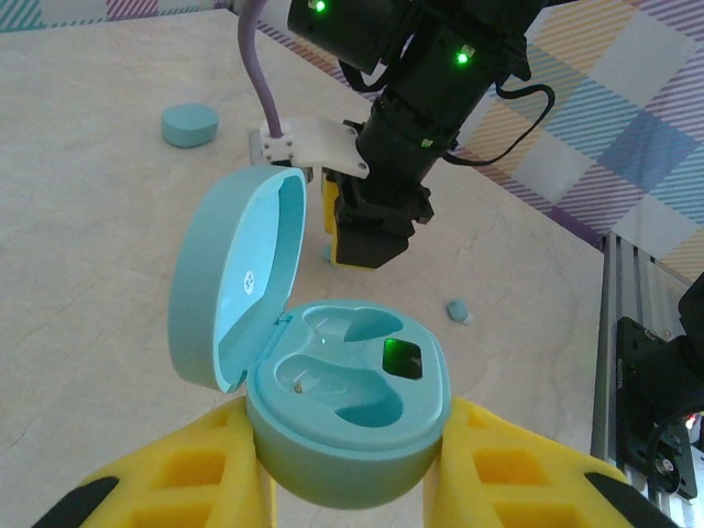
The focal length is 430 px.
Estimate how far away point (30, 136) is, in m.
0.37
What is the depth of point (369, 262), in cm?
34.0
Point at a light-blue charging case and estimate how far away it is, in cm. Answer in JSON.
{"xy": [348, 431], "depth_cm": 6.8}
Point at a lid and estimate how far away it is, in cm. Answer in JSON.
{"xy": [221, 272], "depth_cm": 6.2}
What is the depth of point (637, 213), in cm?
64.8
